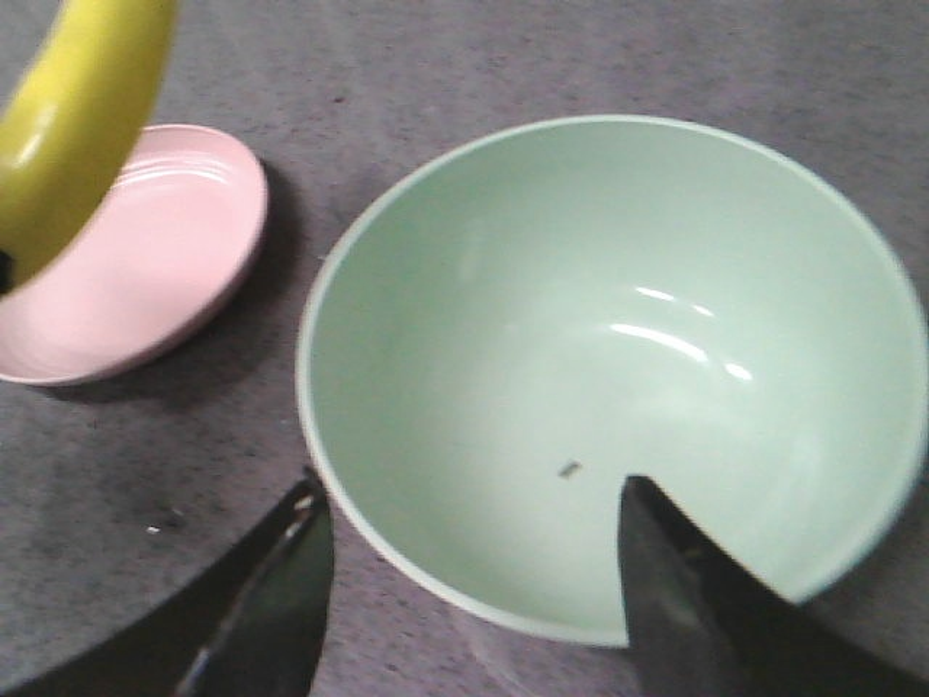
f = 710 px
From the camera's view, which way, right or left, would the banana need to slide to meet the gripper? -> right
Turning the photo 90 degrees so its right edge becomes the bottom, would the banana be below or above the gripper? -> above
